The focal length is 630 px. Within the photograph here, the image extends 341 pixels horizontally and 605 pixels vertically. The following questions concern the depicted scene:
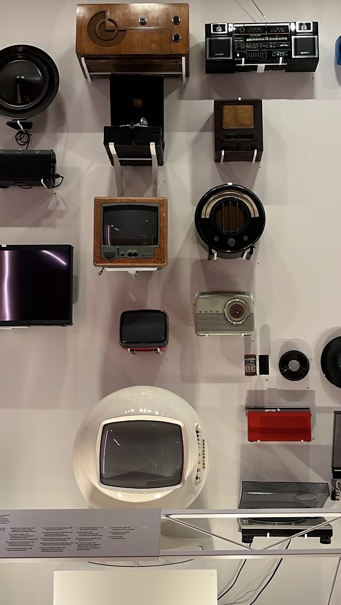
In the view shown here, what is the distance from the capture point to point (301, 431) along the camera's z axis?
3486 mm

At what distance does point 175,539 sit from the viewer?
10.6 feet

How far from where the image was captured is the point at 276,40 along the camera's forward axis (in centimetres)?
352

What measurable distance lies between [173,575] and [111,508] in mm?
670

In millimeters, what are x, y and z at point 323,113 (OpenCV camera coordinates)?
(925, -1147, 3738)

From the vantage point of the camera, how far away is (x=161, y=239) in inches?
131

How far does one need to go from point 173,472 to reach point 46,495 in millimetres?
986

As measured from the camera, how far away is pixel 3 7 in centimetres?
385

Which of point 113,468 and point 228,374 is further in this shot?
point 228,374

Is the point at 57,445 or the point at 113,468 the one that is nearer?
the point at 113,468

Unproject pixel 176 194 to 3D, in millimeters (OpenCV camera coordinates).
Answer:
(35, -646, 3711)

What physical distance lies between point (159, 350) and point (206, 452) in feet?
2.29

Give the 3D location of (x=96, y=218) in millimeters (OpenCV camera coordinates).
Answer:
(-395, -451, 3348)

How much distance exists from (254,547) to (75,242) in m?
2.04

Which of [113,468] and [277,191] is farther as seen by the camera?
[277,191]

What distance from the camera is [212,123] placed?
372cm

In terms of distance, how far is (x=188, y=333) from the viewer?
12.0 ft

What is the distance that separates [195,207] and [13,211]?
42.8 inches

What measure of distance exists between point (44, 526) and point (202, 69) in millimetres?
2751

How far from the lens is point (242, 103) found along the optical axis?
11.5ft

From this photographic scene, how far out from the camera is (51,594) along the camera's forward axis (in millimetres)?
3575
